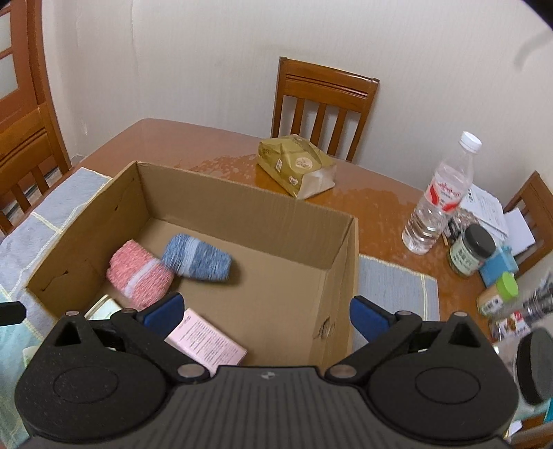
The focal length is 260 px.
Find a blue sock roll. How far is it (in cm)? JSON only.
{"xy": [196, 257], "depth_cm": 28.0}
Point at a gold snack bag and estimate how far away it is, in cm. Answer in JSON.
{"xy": [294, 166], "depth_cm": 41.4}
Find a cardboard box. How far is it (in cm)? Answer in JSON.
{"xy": [193, 193], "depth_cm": 30.7}
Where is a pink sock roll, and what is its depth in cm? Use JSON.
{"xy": [138, 276], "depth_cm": 26.4}
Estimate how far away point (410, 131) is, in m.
0.87
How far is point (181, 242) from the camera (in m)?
0.29
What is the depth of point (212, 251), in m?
0.29
